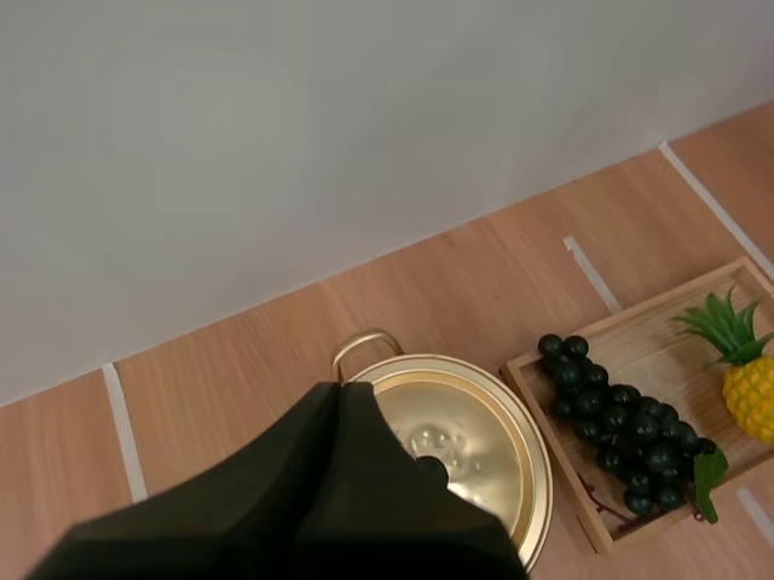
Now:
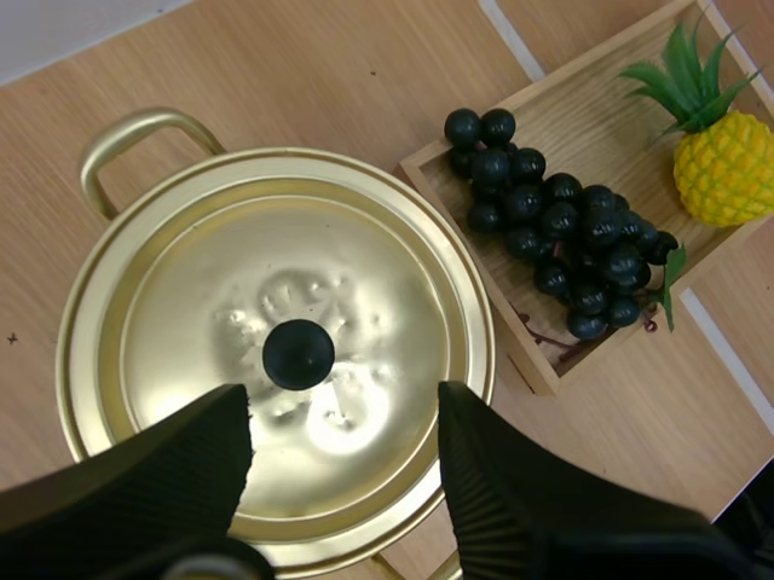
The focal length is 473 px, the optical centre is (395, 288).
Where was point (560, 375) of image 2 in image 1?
[614, 539]
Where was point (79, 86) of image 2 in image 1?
[323, 296]
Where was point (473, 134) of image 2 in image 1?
[557, 351]
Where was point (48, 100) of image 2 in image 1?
[306, 303]
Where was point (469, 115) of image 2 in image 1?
[555, 338]
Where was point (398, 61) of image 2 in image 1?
[514, 293]
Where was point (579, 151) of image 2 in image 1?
[645, 367]
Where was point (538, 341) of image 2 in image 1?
[600, 509]
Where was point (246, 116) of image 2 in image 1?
[412, 321]
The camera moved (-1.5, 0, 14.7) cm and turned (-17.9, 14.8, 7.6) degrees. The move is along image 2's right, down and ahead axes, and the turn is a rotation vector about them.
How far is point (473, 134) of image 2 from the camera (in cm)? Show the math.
In image 1: (557, 351)
Lens distortion: small
With the camera's turn undone = (557, 351) rotated by (17.9, -14.8, -7.6) degrees = (426, 189)
Disparity in y = 189 - 134 = 55 px
Pixels from centre = 189 - 288 = -99 px
Depth = (focal length * move down - pixels from centre * move ahead) / disparity = (473 * 0 - (-99) * 14.7) / 55 = (0 - (-1455.3)) / 55 = 1455.3 / 55 = 26.5 cm
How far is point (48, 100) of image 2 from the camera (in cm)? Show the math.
In image 1: (306, 303)
Lens distortion: small
With the camera's turn undone = (306, 303) rotated by (17.9, -14.8, -7.6) degrees = (156, 168)
Disparity in x = 156 - 48 = 108 px
Pixels from centre = 156 - 395 = -239 px
Depth = (focal length * move right - pixels from centre * move ahead) / disparity = (473 * (-1.5) - (-239) * 14.7) / 108 = (-709.5 - (-3513.3)) / 108 = 2803.8 / 108 = 26.0 cm
